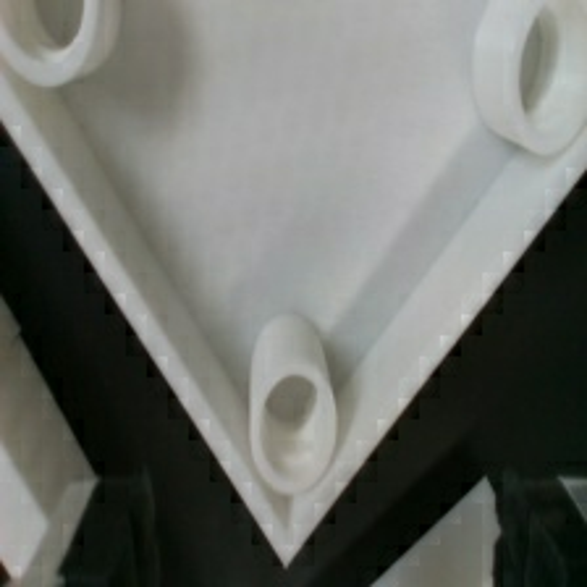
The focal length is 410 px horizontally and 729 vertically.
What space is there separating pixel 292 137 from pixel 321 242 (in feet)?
0.09

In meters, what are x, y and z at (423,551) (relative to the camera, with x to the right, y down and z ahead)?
(0.061, 0.072, 0.202)

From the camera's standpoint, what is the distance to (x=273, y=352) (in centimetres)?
15.6

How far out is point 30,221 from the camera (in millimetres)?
155

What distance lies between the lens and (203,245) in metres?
0.16

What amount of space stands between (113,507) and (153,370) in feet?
0.33

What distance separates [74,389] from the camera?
170 mm

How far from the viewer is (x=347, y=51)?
0.504 feet

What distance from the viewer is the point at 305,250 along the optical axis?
168 mm

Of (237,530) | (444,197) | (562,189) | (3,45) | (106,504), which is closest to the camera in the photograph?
(106,504)

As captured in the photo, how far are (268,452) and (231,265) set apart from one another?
4.4 cm

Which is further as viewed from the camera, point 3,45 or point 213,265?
point 213,265

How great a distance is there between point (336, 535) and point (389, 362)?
2.51 inches

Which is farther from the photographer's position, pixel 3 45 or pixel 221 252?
pixel 221 252

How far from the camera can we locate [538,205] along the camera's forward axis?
0.15 metres

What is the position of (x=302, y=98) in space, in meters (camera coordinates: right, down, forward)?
(0.002, -0.040, 0.155)

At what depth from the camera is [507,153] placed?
0.543 feet

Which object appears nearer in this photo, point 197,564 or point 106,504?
point 106,504

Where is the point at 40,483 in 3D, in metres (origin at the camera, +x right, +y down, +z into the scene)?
(-0.093, 0.040, 0.151)

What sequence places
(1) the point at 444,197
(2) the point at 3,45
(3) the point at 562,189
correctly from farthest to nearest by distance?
(1) the point at 444,197 → (3) the point at 562,189 → (2) the point at 3,45

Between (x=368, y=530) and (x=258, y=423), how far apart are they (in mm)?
78

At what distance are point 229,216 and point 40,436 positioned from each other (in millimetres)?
86

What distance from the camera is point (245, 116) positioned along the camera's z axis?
0.15m
